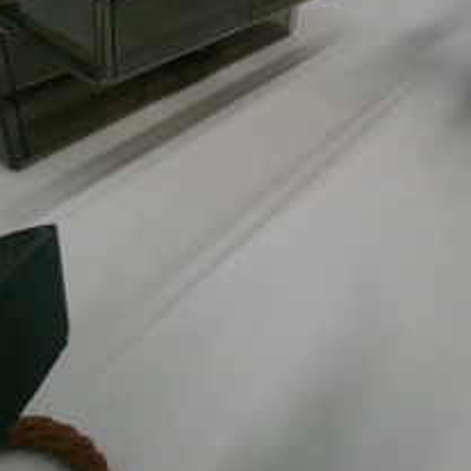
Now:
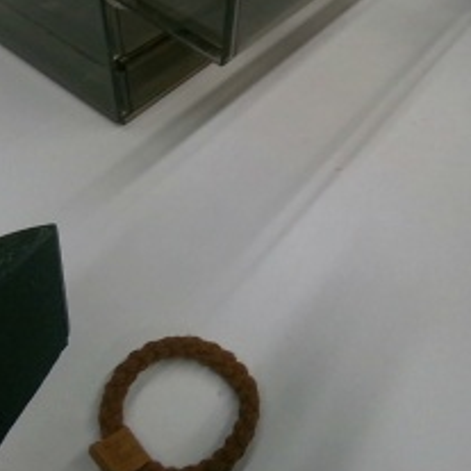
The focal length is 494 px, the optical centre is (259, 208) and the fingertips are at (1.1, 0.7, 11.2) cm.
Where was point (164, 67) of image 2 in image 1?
[73, 116]
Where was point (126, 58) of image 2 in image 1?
[18, 95]
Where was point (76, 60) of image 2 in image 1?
out of view
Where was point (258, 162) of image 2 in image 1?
[165, 215]
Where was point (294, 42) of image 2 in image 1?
[224, 98]
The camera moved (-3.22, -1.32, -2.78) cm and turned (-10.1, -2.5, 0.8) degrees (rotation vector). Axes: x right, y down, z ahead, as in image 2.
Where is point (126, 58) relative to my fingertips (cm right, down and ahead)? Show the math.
In image 1: (18, 95)
Lens distortion: small
Corrected for the turn = (18, 95) rotated by (10.1, 2.5, -0.8) degrees = (29, 5)
Parallax in x = 29 - 126 = -97 px
Pixels from centre = 29 - 259 = -230 px
Depth = (focal length * move right - pixels from centre * move ahead) / parallax = (494 * (-3.22) - (-230) * (-2.78)) / (-97) = (-1590.68 - 639.4) / (-97) = -2230.08 / (-97) = 23.0 cm
Right of the camera = (x - centre x) * depth / focal length = (126 - 259) * 23.0 / 494 = -6.2 cm
Down from the camera = (y - centre y) * depth / focal length = (58 - 208) * 23.0 / 494 = -7.0 cm
Offset = (right, down, depth) - fingertips = (-6.2, -7.0, 23.0) - (1.1, 0.7, 11.2) = (-7.3, -7.7, 11.8) cm
Between the fingers? no
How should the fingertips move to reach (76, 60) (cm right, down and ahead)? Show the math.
In image 1: out of view, so can't triangulate
Depth by eye ~ 23.3 cm
Right of the camera = (x - centre x) * depth / focal length = (76 - 259) * 23.3 / 494 = -8.6 cm
Down from the camera = (y - centre y) * depth / focal length = (60 - 208) * 23.3 / 494 = -7.0 cm
Offset = (right, down, depth) - fingertips = (-8.6, -7.0, 23.3) - (1.1, 0.7, 11.2) = (-9.7, -7.7, 12.1) cm
Between the fingers? no
